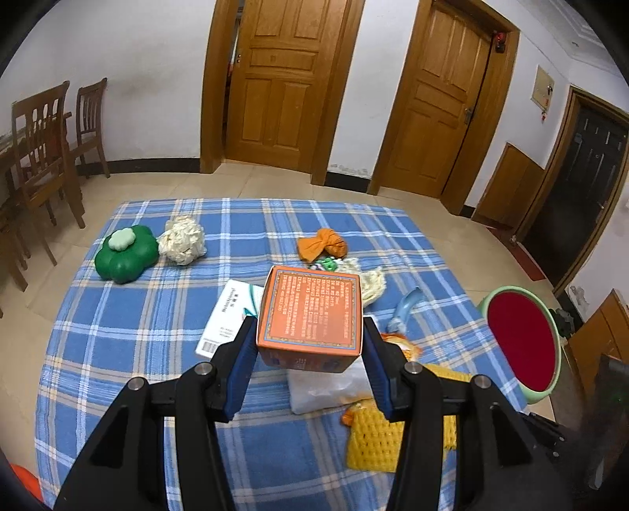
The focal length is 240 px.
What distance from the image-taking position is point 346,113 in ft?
4.736

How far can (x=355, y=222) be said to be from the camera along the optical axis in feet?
1.334

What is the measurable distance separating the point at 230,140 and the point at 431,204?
1.919 m

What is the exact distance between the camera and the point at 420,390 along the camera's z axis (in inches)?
2.43

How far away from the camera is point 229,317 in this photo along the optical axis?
0.677ft

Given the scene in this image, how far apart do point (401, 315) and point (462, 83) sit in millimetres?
2299

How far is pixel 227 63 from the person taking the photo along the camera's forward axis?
1294 mm

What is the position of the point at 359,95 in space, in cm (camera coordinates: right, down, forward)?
(32.4, -112.7, 135.2)

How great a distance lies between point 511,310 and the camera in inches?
14.52

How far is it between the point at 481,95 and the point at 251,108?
6.731 ft

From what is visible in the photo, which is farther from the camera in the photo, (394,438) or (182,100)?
(182,100)

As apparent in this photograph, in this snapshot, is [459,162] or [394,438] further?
[459,162]

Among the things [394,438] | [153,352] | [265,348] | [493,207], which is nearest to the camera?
[265,348]

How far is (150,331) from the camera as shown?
7.65 inches

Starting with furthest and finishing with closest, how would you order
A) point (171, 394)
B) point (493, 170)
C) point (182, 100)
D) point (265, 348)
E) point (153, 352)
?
point (493, 170) > point (182, 100) > point (153, 352) > point (265, 348) > point (171, 394)

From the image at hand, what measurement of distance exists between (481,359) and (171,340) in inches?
13.78

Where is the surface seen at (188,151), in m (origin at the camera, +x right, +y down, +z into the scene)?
(-0.969, -0.849, 1.582)

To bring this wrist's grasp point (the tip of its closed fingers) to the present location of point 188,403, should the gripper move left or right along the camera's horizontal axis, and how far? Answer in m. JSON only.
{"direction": "left", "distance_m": 0.036}

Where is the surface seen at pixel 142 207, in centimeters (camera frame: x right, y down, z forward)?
(-29.5, -9.2, 34.0)

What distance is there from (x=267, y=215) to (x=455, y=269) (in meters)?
1.387

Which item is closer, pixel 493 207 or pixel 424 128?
pixel 424 128

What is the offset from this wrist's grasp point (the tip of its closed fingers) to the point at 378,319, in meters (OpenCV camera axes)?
(0.075, 0.032, 0.127)

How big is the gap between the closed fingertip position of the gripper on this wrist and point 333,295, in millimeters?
24

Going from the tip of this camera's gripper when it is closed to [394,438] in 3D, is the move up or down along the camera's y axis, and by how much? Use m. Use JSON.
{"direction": "down", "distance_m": 0.103}

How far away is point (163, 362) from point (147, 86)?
6.666 ft

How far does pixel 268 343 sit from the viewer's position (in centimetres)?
10.0

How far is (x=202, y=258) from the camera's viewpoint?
283 millimetres
